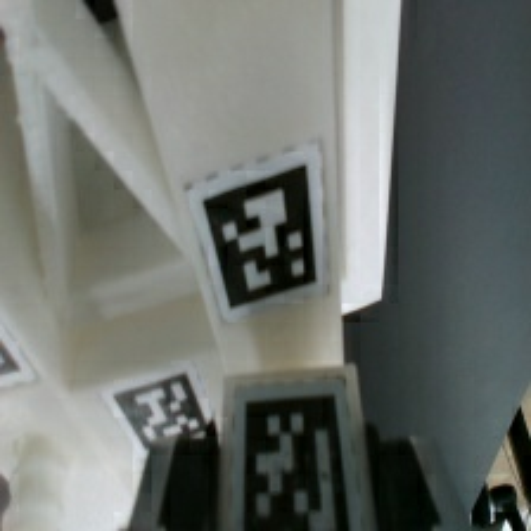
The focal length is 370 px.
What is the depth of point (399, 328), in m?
0.287
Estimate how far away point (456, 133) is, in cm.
20.4
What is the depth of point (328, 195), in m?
0.073
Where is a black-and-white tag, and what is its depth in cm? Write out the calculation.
Location: (261, 226)
Edges: (205, 252), (323, 216)
Apparent size = sqrt((323 - 205)**2 + (252 - 216)**2) = 123 px
Real size ~ 2.4 cm
Distance = focal length * real size / apparent size = 370 * 2.4 / 123 = 7.2 cm
